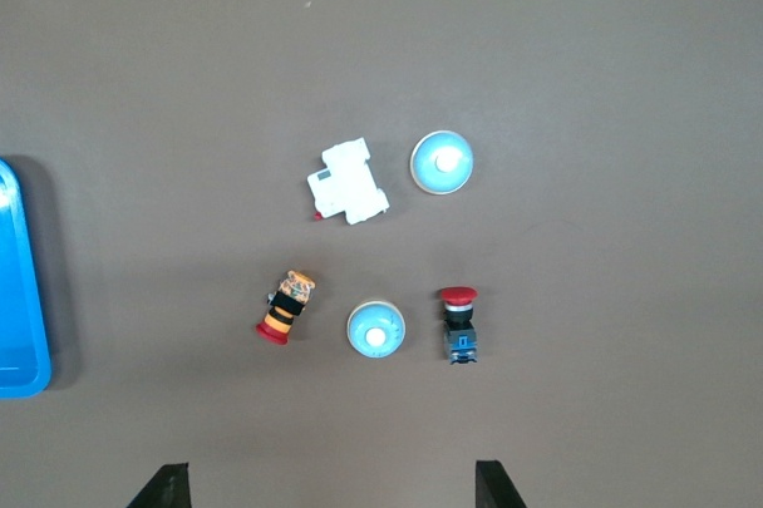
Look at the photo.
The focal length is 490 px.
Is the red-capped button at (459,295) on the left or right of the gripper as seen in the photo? My answer: right.
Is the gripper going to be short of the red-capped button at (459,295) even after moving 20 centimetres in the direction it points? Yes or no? Yes
